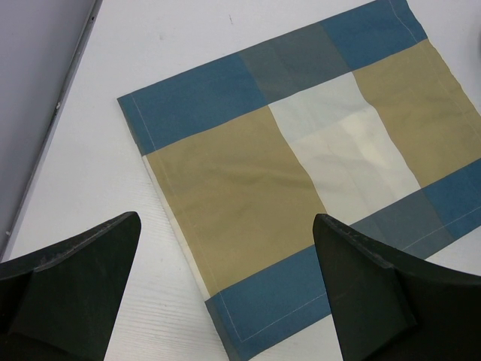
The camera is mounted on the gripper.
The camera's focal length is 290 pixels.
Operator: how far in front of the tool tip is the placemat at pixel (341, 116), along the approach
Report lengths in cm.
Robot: Roughly 24.5 cm.
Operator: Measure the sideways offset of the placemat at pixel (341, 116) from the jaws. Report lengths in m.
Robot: 0.146 m right.
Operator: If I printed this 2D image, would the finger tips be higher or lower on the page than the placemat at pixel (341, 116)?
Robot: Lower.
